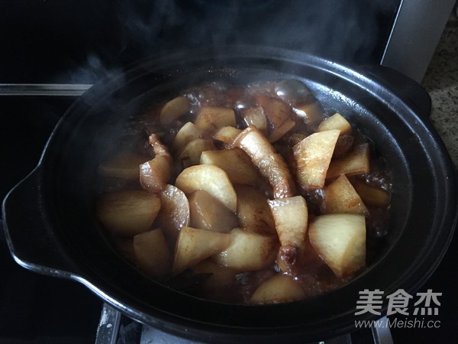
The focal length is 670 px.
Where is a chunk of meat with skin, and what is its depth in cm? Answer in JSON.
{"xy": [267, 161], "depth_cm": 44.4}
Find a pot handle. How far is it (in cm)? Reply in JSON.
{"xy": [403, 88], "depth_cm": 46.7}
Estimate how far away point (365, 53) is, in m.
0.523
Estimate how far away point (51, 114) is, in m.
0.538
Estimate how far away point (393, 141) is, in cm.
45.0
